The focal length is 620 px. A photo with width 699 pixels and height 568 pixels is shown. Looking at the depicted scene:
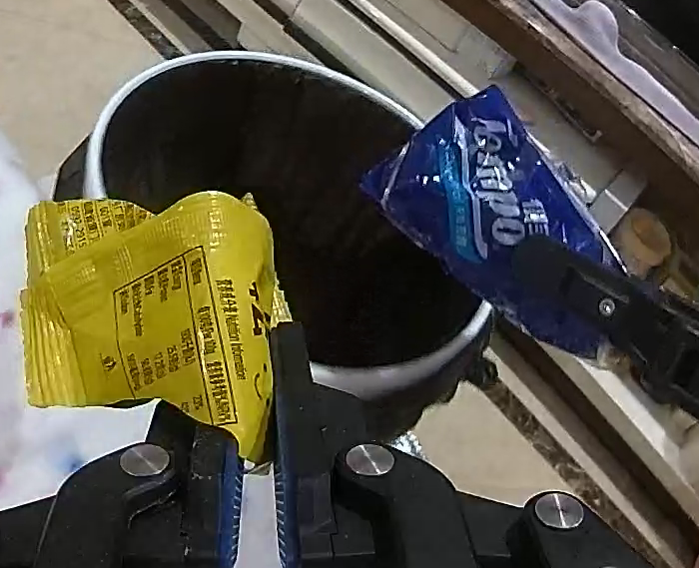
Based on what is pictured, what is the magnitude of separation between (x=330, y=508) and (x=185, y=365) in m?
0.034

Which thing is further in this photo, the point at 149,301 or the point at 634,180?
the point at 634,180

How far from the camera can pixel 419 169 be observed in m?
0.193

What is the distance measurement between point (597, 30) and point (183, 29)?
85.8 cm

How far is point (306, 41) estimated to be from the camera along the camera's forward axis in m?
1.007

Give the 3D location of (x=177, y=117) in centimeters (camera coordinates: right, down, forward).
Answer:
(-9.3, -9.0, 31.5)

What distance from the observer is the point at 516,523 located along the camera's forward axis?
0.076 meters

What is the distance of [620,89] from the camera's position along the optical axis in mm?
784

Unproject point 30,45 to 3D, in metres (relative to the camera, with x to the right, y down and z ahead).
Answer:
(-0.597, -0.441, 0.986)

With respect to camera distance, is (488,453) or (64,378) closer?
(64,378)

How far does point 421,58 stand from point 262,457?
2.926 feet

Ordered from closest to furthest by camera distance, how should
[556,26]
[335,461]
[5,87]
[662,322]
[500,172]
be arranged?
1. [335,461]
2. [662,322]
3. [500,172]
4. [556,26]
5. [5,87]

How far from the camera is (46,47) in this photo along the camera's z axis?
100.1 cm

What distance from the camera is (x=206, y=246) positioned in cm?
10.1

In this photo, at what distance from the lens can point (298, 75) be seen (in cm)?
33.8

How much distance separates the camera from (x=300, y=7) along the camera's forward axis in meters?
0.987

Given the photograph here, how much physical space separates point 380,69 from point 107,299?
3.002 feet

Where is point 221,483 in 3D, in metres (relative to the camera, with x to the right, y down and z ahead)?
(-0.017, 0.028, 0.081)

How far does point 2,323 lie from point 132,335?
0.458ft

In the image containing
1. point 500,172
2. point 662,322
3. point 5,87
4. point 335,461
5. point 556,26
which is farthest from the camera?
point 5,87

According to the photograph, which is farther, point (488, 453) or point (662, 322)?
point (488, 453)

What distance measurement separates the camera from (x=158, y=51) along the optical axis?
3.704 ft

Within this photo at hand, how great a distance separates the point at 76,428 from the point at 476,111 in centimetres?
17.3
